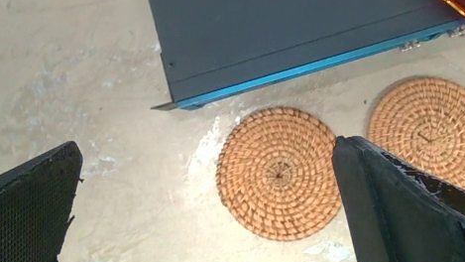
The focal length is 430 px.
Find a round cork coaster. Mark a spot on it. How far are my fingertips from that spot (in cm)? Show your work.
Where the fingertips would meet: pixel (214, 146), depth ≈ 14.8 cm
Round cork coaster: pixel (275, 177), depth ≈ 35.1 cm
Forward = object depth - fingertip depth = 35.1 - 14.8 = 20.3 cm
Right of the fingertips ≈ 4.0 cm
Down from the fingertips ≈ 5.9 cm
Straight-line distance = √(forward² + right² + down²) = √(20.3² + 4.0² + 5.9²) = 21.5 cm
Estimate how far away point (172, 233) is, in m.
0.36
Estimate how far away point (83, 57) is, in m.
0.39
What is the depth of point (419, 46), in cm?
35.0
